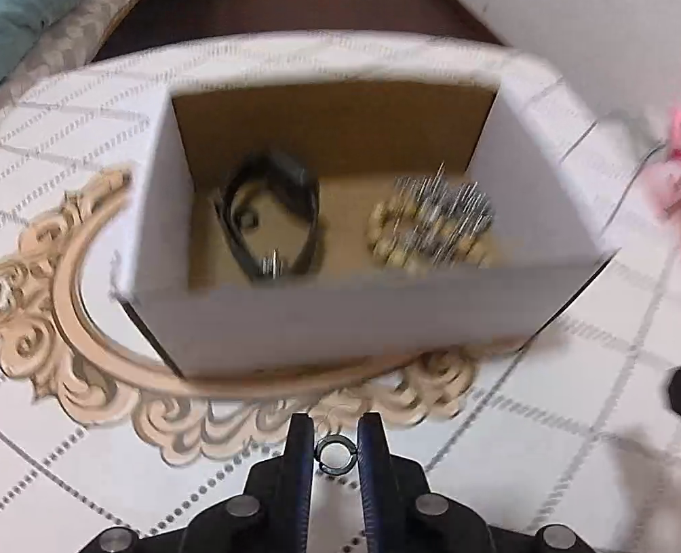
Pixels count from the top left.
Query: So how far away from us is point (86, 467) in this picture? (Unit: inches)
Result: Relative to the camera, point (86, 467) sits at a depth of 5.7 inches.
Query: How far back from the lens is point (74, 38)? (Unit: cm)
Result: The distance from the camera to point (74, 38) is 41.3 centimetres.
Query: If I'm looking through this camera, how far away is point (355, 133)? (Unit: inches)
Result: The distance between the lens and point (355, 133) is 8.6 inches.
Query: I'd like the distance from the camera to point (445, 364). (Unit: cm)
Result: The z-distance from the camera to point (445, 364) is 18.5 centimetres.
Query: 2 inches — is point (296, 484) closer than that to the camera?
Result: No
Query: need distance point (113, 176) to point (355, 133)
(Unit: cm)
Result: distance from point (113, 176) to point (355, 133) is roughly 15.7 centimetres
